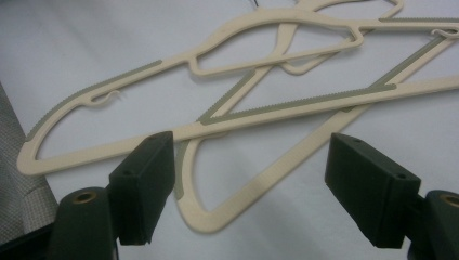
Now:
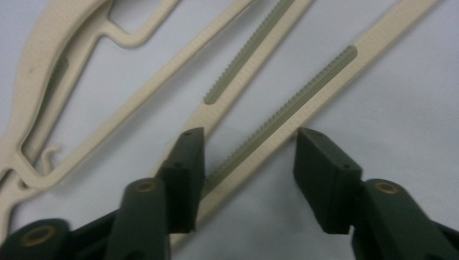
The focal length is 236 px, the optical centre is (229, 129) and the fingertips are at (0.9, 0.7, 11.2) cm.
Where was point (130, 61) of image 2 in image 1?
[292, 81]
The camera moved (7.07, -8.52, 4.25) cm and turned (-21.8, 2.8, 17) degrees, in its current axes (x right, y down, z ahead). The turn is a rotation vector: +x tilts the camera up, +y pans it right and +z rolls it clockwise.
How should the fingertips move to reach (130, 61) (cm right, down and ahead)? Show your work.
Match in image 1: (292, 81)
Lens distortion: small
Without the rotation = (292, 81) rotated by (21.8, -2.8, -17) degrees = (256, -42)
Shift in x = 256 − 130 = 126 px
Pixels from centre = 256 − 229 = 27 px
Depth = (focal length × move right − pixels from centre × move ahead) ÷ shift = (236 × 7.07 − 27 × 4.25) ÷ 126 = (1668.52 − 114.75) ÷ 126 = 1553.77 ÷ 126 = 12.3 cm
Right of the camera = (x − centre x) × depth ÷ focal length = (130 − 229) × 12.3 ÷ 236 = -5.2 cm
Down from the camera = (y − centre y) × depth ÷ focal length = (61 − 129) × 12.3 ÷ 236 = -3.5 cm
From the fingertips = (right, down, depth) − fingertips = (-5.2, -3.5, 12.3) − (0.9, 0.7, 11.2) = (-6.1, -4.2, 1.1) cm
Between the fingers? no
